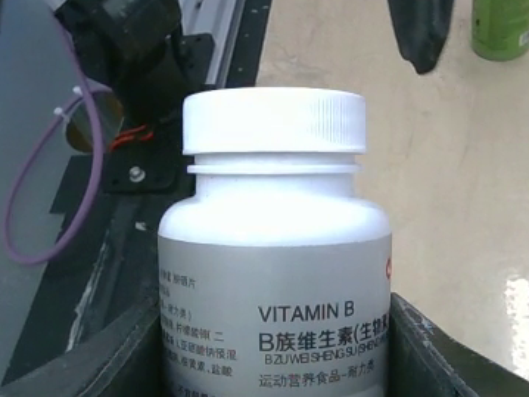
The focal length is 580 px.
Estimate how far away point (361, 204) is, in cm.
11.4
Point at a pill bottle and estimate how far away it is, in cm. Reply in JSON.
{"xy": [276, 261], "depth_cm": 10.2}
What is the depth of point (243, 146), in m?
0.11
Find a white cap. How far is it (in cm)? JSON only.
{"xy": [239, 121], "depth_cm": 10.6}
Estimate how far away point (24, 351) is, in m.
0.43
